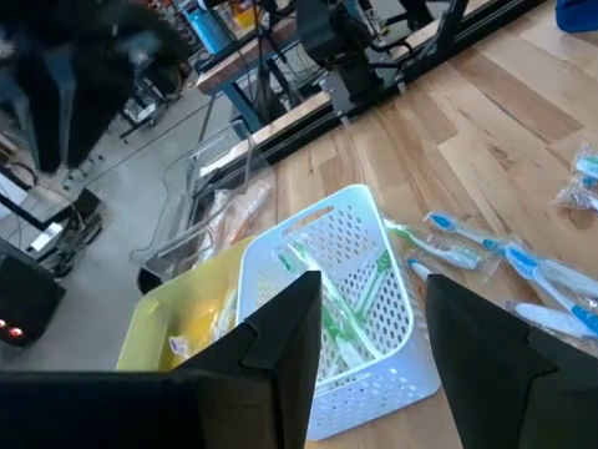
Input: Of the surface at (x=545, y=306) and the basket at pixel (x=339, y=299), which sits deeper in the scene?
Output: The basket at pixel (x=339, y=299).
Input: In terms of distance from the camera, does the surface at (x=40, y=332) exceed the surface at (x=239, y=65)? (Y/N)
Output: Y.
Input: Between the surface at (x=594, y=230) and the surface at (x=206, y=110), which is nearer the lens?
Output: The surface at (x=594, y=230).
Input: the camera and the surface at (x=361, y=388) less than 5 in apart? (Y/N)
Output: N.
